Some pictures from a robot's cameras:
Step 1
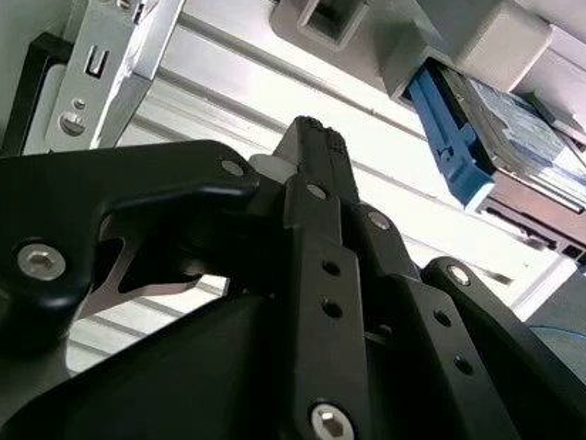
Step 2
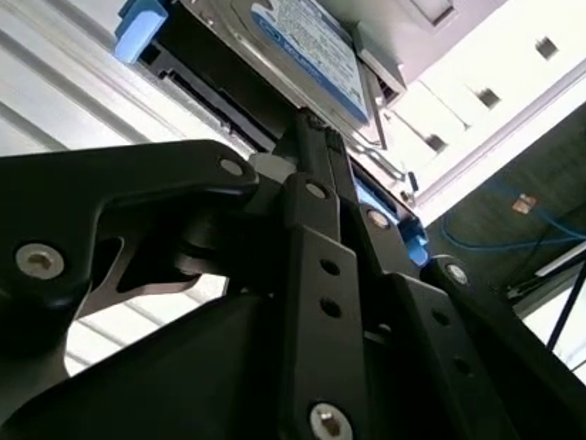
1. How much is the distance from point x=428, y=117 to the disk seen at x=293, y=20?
14.1 cm
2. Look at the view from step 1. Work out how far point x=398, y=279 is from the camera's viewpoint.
10.4 cm
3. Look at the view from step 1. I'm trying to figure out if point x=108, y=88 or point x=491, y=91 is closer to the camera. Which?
point x=108, y=88
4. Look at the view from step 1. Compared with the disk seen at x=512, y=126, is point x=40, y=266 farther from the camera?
no
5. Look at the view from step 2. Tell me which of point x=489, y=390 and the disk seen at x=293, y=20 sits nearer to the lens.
point x=489, y=390
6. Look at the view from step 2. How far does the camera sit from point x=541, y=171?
129.6 cm
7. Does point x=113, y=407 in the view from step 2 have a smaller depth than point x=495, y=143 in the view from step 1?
yes
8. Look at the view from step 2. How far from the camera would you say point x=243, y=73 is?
15.7 cm
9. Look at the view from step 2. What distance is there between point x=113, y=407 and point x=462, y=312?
7.1 cm
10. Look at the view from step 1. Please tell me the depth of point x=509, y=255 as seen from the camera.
45.2 cm
